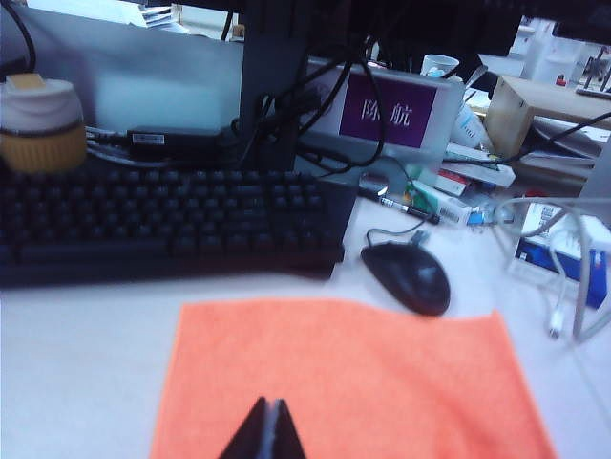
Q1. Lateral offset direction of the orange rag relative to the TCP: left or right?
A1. right

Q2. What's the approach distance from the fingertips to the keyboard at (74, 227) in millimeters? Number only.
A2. 273

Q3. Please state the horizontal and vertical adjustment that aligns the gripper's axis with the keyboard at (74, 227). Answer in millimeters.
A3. left 205, down 105

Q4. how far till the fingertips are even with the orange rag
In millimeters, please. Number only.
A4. 176

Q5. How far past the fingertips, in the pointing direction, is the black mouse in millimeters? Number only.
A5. 280

